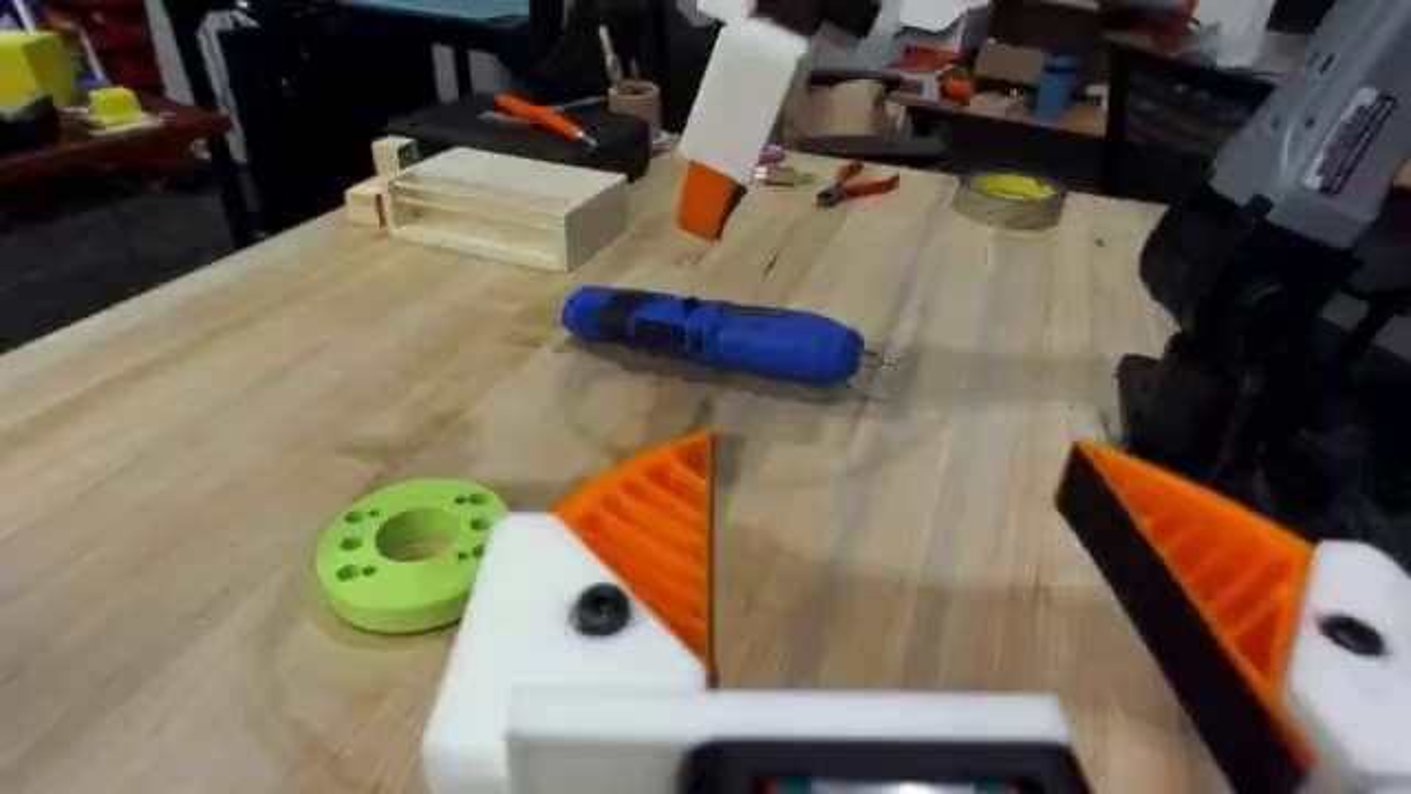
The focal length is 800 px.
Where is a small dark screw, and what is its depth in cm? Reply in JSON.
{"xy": [600, 616], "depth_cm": 13.0}
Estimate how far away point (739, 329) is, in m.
0.517
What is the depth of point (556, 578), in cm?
13.8
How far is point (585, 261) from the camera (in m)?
0.689
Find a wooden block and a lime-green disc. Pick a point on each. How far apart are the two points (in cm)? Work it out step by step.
Wooden block: at (532, 212), depth: about 66.6 cm
Lime-green disc: at (400, 552), depth: about 38.9 cm
Gap in the image plane: about 23.1 cm
Depth gap = 66.6 - 38.9 = 27.7 cm
Total distance = sqrt(gap in the image plane^2 + depth gap^2) = sqrt(23.1^2 + 27.7^2) = 36.1 cm
